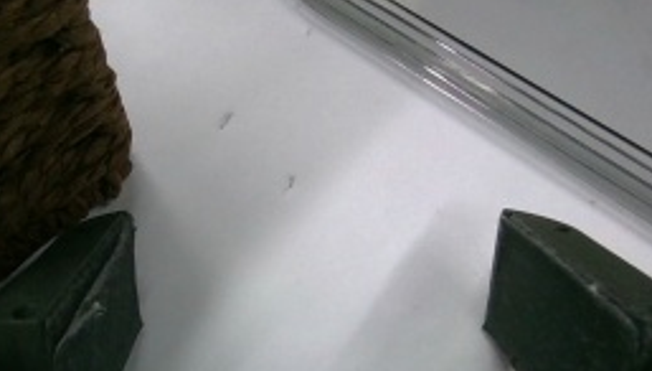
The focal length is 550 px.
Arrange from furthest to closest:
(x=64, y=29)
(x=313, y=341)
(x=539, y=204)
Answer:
(x=539, y=204)
(x=313, y=341)
(x=64, y=29)

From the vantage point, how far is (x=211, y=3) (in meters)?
0.146

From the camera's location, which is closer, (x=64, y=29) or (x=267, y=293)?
(x=64, y=29)

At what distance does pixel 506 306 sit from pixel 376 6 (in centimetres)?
9.0

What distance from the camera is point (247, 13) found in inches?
5.71

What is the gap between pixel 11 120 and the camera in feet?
0.260

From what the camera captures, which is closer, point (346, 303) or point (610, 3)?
point (346, 303)

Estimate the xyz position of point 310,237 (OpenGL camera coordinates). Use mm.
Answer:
(-3, -11, -111)

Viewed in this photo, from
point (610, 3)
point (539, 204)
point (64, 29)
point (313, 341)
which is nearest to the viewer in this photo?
point (64, 29)

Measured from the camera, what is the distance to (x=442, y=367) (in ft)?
0.327

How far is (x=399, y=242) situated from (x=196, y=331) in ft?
0.144

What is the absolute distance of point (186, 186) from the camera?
115mm

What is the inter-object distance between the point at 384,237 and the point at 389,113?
3.3 cm

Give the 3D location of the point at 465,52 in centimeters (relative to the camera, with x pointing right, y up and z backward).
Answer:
(3.4, 3.3, -14.4)

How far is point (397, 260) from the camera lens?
4.35 inches

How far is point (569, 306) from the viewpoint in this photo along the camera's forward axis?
7.3 cm

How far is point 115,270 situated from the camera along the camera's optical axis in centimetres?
7.6

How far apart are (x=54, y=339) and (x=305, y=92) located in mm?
88

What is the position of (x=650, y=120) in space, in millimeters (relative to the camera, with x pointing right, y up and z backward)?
(75, 15, -138)

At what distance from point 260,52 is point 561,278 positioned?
0.298 feet

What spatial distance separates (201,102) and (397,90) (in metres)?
0.046

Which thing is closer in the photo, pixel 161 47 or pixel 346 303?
pixel 346 303

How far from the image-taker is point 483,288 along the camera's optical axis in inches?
4.30
